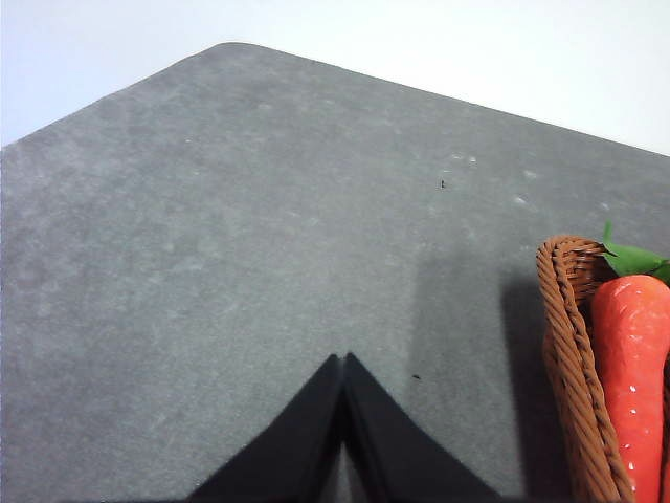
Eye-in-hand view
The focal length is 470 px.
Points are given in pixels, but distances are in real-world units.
- Distance (the point at (135, 18), the point at (476, 116)): 0.517 m
- the point at (385, 216) z distance from camera: 0.413 m
- the point at (476, 116) z distance from camera: 0.675 m
- depth margin the point at (135, 18) over the point at (70, 449): 0.494 m
